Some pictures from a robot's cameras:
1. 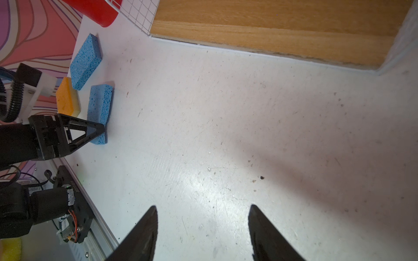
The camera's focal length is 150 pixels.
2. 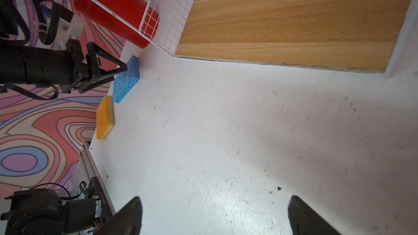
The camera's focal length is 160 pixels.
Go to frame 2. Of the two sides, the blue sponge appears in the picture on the left.
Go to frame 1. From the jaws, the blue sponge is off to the left as seen in the photo.
